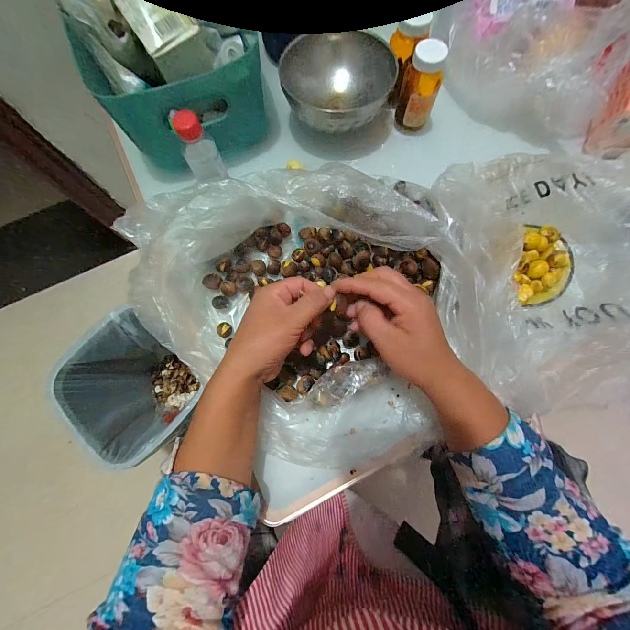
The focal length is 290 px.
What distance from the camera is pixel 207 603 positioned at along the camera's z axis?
22.0 cm

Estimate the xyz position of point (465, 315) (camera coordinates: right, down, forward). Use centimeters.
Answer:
(14.9, 0.1, 28.2)

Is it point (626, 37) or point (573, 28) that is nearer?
point (573, 28)

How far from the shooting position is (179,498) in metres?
0.229

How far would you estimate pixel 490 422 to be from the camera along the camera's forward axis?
0.237 meters

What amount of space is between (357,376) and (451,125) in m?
0.451

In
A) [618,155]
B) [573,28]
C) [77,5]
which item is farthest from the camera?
[618,155]

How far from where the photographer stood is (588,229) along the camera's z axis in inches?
13.64

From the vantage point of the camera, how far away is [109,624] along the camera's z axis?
206mm

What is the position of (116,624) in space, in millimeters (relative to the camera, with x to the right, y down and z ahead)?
(-142, 221, 205)

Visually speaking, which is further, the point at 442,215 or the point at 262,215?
the point at 262,215

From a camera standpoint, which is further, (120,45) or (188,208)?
(120,45)

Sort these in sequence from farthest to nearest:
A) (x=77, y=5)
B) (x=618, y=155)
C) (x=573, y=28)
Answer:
(x=618, y=155)
(x=573, y=28)
(x=77, y=5)

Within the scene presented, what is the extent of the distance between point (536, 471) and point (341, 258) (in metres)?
0.274

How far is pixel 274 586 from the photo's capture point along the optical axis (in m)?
0.310

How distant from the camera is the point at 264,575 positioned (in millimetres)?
306

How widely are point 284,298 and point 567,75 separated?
1.437 ft

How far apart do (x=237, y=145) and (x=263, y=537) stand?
0.509 meters

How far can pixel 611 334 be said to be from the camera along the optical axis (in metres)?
0.314

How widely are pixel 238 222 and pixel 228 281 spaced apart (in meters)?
0.073

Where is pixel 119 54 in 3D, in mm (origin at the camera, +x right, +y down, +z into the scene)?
(-236, -315, 345)

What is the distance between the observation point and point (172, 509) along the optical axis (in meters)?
0.227

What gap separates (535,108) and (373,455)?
495mm
